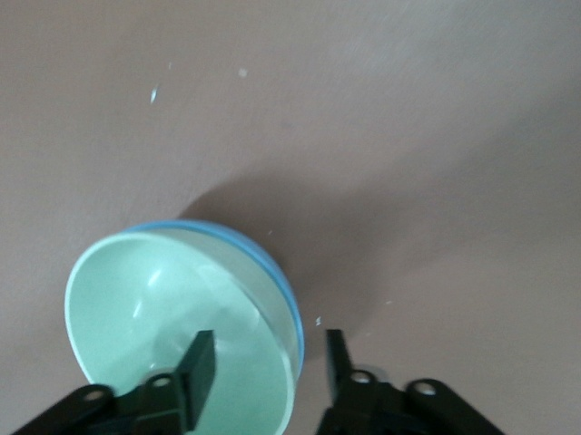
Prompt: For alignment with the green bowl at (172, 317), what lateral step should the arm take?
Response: 0.064 m left

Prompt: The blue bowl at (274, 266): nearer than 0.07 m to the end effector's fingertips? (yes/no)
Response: yes

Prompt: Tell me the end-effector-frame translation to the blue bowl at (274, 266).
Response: 0.001 m right / 0.030 m up / 0.032 m forward

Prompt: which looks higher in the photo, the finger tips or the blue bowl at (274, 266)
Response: the blue bowl at (274, 266)

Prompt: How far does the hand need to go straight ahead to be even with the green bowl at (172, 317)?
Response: 0.056 m

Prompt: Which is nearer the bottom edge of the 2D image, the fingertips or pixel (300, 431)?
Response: pixel (300, 431)

